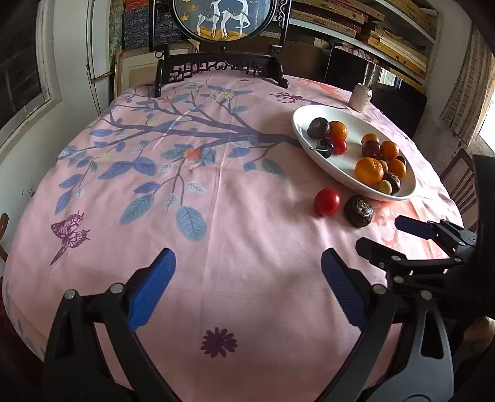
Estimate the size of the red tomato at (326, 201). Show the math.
Physical size: about 2.9 cm
Opposite edges: (324, 188), (328, 215)
Size in pixels = sqrt((328 - 324)^2 + (215 - 188)^2) = 27 px
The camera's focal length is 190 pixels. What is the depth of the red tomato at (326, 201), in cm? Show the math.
Depth = focal length * physical size / size in pixels = 190 * 2.9 / 27 = 20.4 cm
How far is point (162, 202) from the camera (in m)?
0.190
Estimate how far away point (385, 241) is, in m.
0.192
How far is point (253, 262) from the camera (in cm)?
16.2
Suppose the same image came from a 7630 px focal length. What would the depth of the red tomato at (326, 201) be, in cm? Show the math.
Depth = focal length * physical size / size in pixels = 7630 * 2.9 / 27 = 819.5 cm
